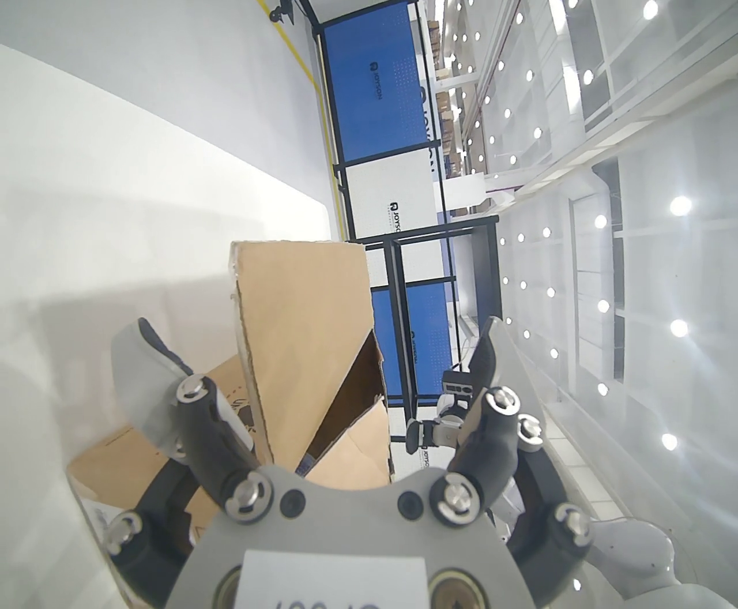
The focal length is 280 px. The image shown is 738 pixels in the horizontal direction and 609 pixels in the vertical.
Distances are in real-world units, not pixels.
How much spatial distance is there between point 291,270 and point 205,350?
21.3cm

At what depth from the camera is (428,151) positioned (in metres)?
2.881

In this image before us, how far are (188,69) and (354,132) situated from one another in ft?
7.427

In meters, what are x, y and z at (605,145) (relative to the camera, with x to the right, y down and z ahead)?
(3.436, -2.233, 3.476)

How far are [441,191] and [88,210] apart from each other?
321.0cm

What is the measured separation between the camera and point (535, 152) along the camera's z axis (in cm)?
470.6

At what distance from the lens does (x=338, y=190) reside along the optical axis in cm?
322.4

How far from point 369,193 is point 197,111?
2.190 metres

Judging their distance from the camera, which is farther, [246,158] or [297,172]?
[297,172]

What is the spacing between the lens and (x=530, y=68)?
423.8 centimetres

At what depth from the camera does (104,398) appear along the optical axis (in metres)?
0.203

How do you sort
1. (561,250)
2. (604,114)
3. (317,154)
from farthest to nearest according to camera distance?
1. (561,250)
2. (604,114)
3. (317,154)

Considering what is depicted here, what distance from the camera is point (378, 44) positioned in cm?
280.7

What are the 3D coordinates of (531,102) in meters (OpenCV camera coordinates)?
(3.057, -3.536, 4.456)

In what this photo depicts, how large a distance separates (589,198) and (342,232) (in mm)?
4305

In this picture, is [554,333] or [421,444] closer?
[421,444]

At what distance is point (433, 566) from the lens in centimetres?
4.7

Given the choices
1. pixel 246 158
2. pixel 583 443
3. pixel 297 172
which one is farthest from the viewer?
pixel 583 443

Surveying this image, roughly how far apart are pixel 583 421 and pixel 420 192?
499.1 centimetres

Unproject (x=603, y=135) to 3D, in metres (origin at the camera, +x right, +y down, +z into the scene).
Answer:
(3.247, -2.259, 3.295)

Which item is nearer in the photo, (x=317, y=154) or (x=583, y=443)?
(x=317, y=154)

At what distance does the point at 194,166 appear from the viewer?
12.17 inches

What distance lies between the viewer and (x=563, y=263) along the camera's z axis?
5.043 m
